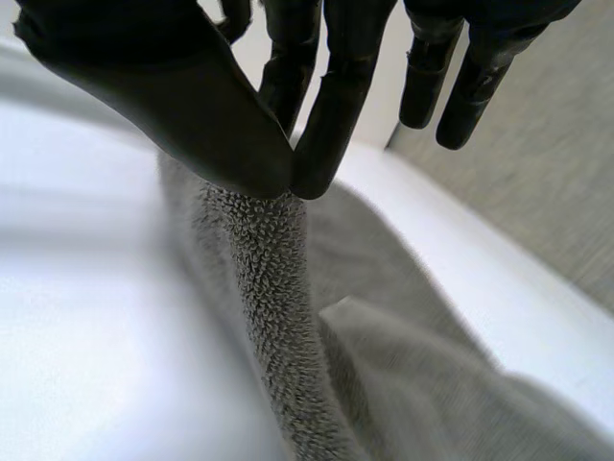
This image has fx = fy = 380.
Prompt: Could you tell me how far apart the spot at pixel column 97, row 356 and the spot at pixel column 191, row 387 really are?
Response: 5.0 centimetres

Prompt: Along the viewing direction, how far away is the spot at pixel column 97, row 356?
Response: 19.1 centimetres

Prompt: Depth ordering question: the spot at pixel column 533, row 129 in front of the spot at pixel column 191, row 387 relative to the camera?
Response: nope

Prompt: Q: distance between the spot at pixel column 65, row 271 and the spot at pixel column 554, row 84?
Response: 82.4 centimetres

